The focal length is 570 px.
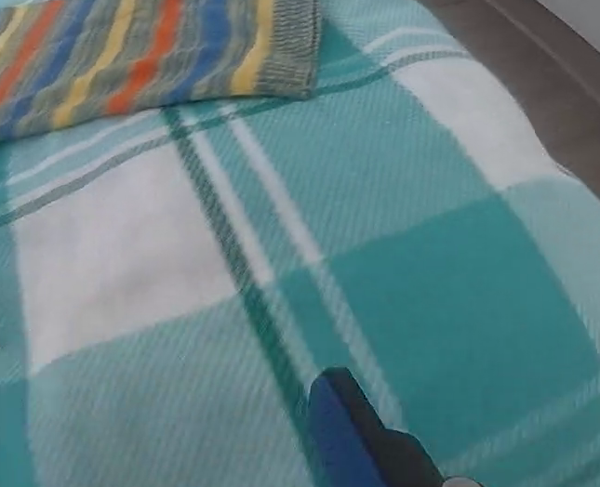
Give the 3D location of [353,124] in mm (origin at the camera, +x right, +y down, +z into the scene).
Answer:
(22, -45, 215)

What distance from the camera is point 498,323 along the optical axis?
16.4cm

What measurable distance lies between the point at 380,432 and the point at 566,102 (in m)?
0.966

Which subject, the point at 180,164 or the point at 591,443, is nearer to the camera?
the point at 591,443

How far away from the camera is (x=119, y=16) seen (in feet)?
0.916

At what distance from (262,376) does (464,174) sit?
0.330 ft

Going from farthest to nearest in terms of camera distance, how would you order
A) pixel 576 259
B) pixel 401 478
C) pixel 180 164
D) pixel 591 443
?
pixel 180 164 > pixel 576 259 > pixel 591 443 > pixel 401 478

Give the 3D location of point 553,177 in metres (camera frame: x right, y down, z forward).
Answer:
(0.098, -0.024, 0.203)

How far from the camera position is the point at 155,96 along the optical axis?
23.2 cm

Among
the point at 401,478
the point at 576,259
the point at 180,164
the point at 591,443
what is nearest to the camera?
the point at 401,478

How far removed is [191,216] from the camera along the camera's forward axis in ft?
0.629

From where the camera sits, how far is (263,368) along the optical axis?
15.9 centimetres

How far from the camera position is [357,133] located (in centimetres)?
21.2

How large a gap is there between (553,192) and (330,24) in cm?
13.0

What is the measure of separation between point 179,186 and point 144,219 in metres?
0.018

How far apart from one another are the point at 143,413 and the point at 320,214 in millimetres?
85

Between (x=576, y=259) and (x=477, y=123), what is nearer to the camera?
(x=576, y=259)

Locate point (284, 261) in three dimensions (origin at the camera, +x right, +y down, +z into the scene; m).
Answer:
(-0.005, 0.006, 0.179)

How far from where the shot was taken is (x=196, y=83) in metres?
0.232

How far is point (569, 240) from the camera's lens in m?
0.184

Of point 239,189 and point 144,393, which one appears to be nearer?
point 144,393

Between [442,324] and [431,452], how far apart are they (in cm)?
3.8

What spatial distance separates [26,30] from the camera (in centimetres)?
28.7
